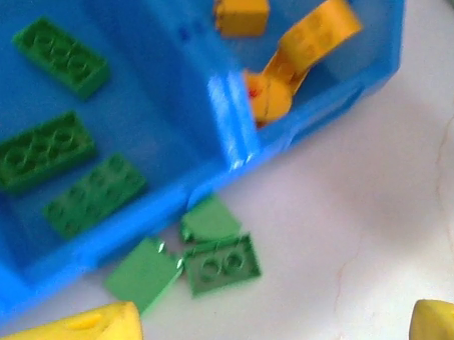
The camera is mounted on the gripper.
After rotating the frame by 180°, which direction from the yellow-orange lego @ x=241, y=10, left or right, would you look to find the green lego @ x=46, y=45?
right
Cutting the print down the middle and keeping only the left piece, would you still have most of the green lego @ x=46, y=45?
yes
